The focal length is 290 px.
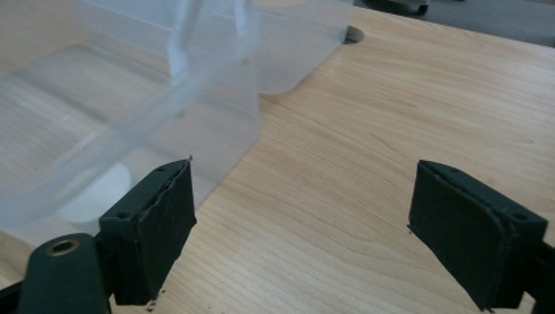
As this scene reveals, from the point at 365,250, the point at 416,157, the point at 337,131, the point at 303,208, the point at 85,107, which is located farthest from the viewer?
the point at 85,107

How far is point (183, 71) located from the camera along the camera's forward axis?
0.155 metres

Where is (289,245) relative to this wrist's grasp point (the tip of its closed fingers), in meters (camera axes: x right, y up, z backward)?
(0.000, -0.053, -0.080)

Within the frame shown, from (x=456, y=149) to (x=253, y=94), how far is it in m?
0.178

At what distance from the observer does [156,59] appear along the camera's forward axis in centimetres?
32.5

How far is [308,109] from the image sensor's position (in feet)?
0.920

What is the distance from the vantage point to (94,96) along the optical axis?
298 mm

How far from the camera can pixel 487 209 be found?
2.67 inches

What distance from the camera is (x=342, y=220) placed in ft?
0.667

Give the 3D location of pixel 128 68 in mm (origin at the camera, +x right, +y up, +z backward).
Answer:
(-172, 102, -329)

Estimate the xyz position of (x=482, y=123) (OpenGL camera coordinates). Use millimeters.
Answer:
(191, 31, -262)

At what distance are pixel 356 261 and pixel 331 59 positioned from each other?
23.7 cm

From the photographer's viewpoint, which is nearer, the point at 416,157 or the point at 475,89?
the point at 416,157

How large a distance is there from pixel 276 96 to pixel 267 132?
5.3 centimetres

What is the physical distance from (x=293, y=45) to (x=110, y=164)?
0.684ft

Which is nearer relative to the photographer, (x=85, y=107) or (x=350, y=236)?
(x=350, y=236)

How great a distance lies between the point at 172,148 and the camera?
0.582ft

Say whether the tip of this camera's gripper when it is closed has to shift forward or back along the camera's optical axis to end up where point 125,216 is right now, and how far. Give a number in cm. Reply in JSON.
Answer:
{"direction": "back", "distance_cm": 4.7}

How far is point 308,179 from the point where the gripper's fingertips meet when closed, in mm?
116

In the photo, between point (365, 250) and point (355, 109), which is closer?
point (365, 250)

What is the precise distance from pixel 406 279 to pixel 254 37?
0.596 ft

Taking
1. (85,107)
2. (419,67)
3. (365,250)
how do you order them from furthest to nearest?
1. (419,67)
2. (85,107)
3. (365,250)

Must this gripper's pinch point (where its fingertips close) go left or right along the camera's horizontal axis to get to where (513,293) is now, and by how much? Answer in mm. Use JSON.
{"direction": "right", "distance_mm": 47}

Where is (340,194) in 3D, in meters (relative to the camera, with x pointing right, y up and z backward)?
(0.049, -0.029, -0.218)

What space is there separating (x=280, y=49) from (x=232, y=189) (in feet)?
0.456

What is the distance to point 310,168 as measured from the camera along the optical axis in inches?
9.22

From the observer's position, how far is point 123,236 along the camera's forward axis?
6.4cm
